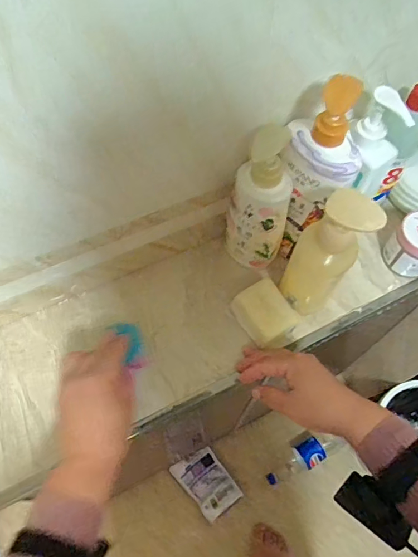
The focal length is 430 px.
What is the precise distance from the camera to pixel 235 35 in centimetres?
36.0

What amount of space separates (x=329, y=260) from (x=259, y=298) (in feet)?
0.341

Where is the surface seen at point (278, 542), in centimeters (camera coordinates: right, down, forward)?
(18.1, 68.8, 112.8)

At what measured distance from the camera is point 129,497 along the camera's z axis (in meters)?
1.192

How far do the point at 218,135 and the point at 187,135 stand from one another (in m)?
0.036

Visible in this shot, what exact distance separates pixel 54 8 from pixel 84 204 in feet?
0.632

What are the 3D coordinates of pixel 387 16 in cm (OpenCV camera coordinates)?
(17.7, -26.1, 43.1)

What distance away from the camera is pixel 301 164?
1.551 ft

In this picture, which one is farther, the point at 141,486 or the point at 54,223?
the point at 141,486

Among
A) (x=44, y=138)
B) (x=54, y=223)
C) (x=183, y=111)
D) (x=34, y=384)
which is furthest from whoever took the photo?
(x=34, y=384)

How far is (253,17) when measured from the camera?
356 millimetres

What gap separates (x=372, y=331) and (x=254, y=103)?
2.605 ft

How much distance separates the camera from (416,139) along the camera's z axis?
0.553 m

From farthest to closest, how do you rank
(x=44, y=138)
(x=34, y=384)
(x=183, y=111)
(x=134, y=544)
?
(x=134, y=544), (x=34, y=384), (x=183, y=111), (x=44, y=138)

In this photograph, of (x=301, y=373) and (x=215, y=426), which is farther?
(x=215, y=426)

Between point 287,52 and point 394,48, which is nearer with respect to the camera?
point 287,52

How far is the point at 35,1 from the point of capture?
0.273 meters

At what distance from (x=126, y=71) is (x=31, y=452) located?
0.416 m

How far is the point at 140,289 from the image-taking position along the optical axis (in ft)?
1.968

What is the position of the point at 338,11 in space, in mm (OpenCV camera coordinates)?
(118, -244, 395)

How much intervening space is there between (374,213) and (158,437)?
1008 mm

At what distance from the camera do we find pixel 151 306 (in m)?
0.588

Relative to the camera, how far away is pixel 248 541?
1.136 meters
